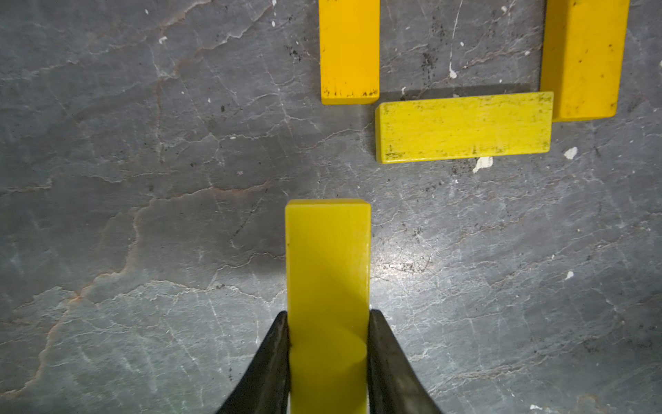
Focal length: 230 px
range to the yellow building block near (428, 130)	11.9 cm
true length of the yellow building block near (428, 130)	9.1 cm
